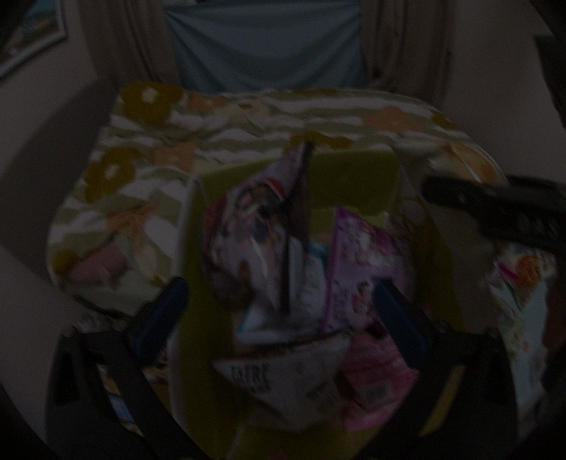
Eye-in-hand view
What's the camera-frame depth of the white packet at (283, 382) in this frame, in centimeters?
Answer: 12.7 cm
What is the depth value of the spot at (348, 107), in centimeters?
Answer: 84.8 cm
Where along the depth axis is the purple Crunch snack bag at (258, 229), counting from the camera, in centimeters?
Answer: 12.0 cm
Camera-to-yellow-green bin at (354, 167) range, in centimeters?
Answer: 23.6 cm
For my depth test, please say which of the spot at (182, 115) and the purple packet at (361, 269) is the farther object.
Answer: The spot at (182, 115)
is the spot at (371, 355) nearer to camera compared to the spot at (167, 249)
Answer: Yes
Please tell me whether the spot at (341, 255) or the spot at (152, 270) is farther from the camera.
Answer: The spot at (152, 270)
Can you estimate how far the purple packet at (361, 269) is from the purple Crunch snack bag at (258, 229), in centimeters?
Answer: 11.1 cm
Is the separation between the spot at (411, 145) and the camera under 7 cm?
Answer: No
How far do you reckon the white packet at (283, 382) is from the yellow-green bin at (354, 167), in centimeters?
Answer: 22.6 cm
